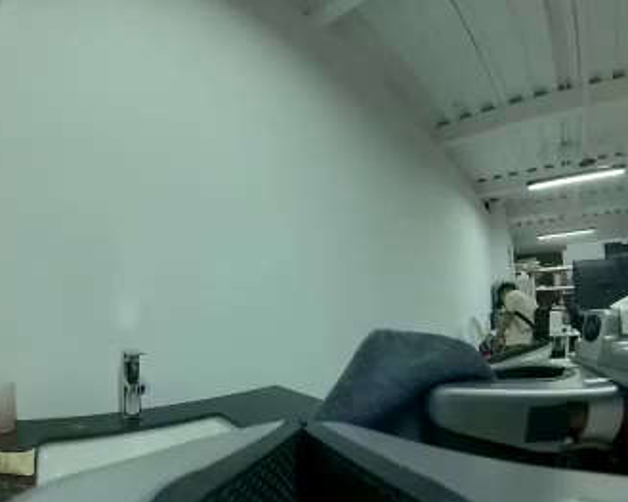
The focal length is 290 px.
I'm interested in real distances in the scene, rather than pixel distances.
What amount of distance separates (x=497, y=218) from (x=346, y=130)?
130.31 inches

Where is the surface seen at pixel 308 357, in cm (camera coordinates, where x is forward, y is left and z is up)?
(106.9, 2.0, -41.6)

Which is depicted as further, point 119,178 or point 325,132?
point 325,132

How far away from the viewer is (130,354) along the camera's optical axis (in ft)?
1.846

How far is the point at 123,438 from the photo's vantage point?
0.466m

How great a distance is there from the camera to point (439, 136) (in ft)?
8.217

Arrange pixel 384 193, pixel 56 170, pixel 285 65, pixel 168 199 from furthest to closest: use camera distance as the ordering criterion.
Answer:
1. pixel 384 193
2. pixel 285 65
3. pixel 168 199
4. pixel 56 170

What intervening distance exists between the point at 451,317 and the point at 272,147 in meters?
1.967

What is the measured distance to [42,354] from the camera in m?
0.474

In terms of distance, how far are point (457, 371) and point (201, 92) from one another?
1.087 metres

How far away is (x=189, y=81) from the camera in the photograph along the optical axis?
0.880 m

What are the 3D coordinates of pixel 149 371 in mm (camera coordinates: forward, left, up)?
(653, 437, -314)

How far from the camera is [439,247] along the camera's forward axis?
2.204 metres

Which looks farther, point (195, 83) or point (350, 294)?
point (350, 294)

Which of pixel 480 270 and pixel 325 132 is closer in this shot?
pixel 325 132

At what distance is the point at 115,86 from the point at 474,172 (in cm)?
357.3

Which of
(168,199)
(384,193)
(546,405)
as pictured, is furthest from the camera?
(384,193)

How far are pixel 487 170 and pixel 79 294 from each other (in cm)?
382.7

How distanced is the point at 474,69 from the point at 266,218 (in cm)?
193.8

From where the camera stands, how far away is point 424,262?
77.00 inches

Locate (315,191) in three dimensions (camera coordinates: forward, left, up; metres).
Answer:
(1.241, -0.009, 0.256)

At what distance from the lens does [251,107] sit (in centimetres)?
105.1

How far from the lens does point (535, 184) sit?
2.612 m
